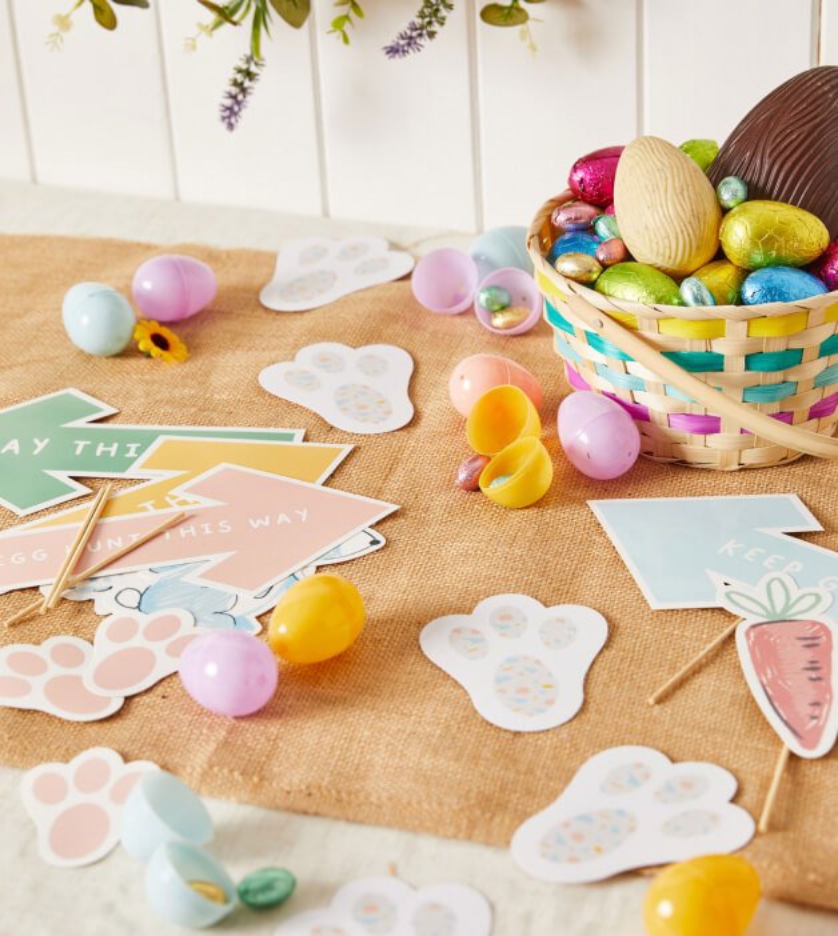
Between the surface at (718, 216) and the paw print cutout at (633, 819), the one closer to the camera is the paw print cutout at (633, 819).
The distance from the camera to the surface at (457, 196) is 1.74 meters.
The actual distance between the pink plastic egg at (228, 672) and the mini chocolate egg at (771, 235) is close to 0.44 meters.
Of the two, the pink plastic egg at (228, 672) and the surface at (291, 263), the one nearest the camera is the pink plastic egg at (228, 672).
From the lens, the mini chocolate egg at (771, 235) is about 1.30 meters away.
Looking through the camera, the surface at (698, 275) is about 1.34 meters away.
